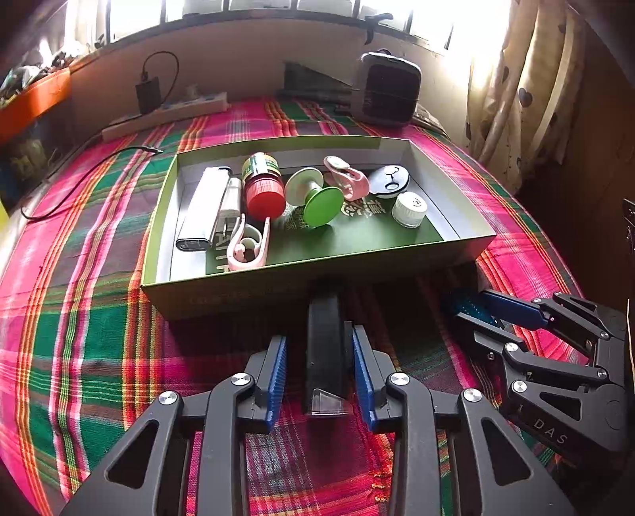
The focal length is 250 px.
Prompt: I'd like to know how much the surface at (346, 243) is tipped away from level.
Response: 1°

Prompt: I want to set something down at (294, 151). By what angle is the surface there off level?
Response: 79°

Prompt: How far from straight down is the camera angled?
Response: 40°

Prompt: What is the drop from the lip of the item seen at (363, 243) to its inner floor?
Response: 1.4 in

